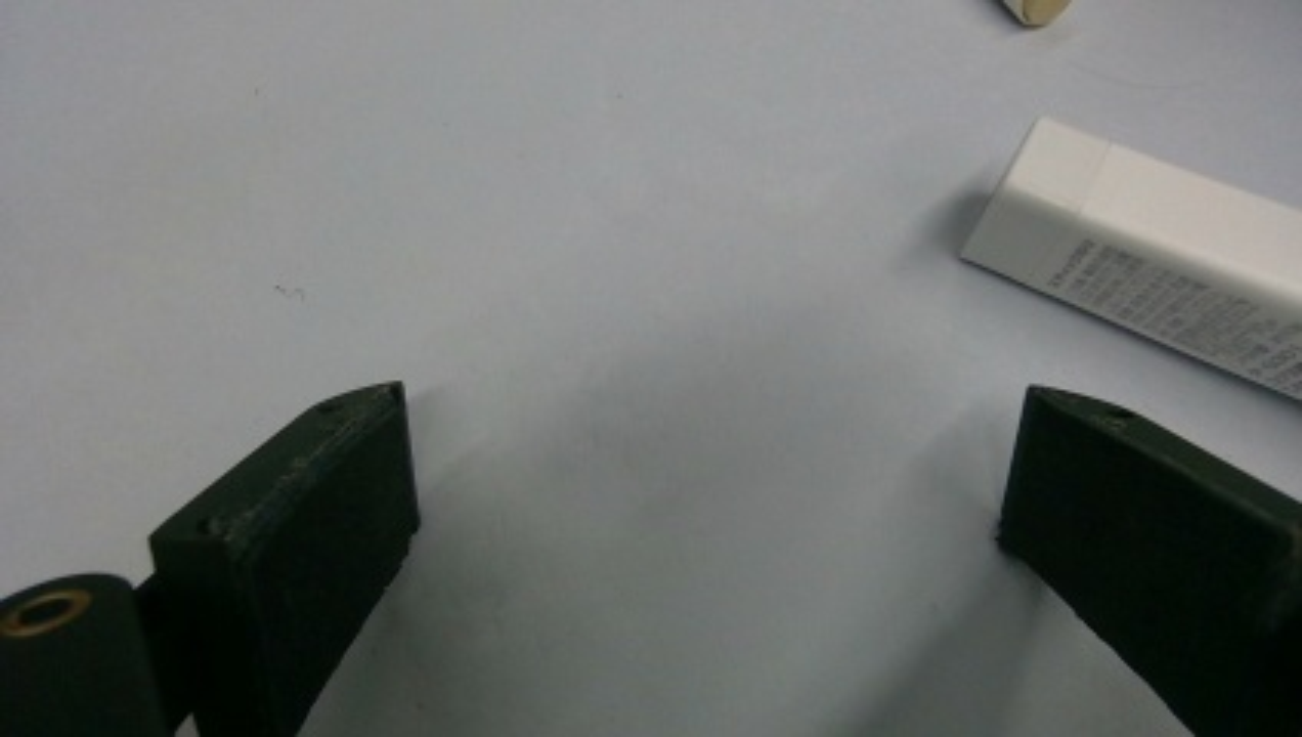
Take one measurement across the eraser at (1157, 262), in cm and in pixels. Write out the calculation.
Real size ≈ 2.5 cm
Endpoints: (1130, 328), (1195, 173)
Size in pixels = √((1195 - 1130)² + (328 - 173)²) = 168 px
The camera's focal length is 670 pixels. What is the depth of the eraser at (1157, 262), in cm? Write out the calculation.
Depth = focal length × real size / size in pixels = 670 × 2.5 / 168 = 10.0 cm
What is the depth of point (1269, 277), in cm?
9.5
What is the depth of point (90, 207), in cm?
12.8
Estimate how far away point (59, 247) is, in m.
0.124
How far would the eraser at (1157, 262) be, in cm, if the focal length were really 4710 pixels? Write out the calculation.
Depth = focal length × real size / size in pixels = 4710 × 2.5 / 168 = 70.1 cm
